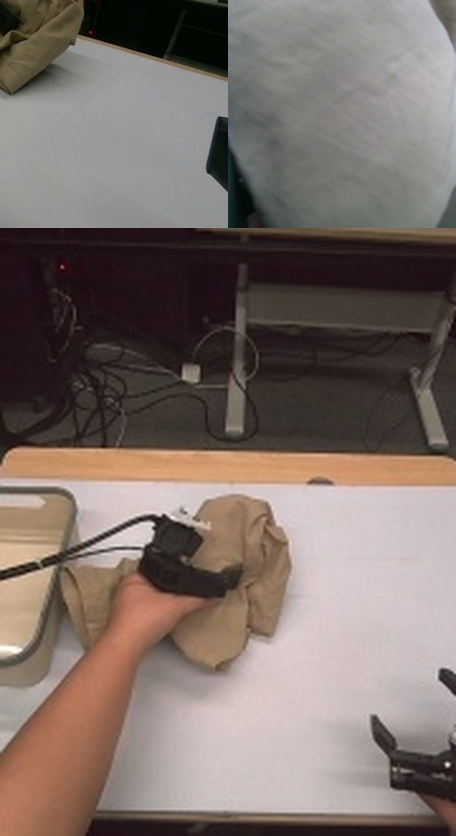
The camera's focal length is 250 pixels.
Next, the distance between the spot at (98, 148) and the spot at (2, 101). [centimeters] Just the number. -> 11
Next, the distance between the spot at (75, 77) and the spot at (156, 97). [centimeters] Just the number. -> 11
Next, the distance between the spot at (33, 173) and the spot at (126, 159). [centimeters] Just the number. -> 8
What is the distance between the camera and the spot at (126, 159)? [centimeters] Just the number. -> 22
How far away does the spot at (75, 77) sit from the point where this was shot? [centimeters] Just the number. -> 34
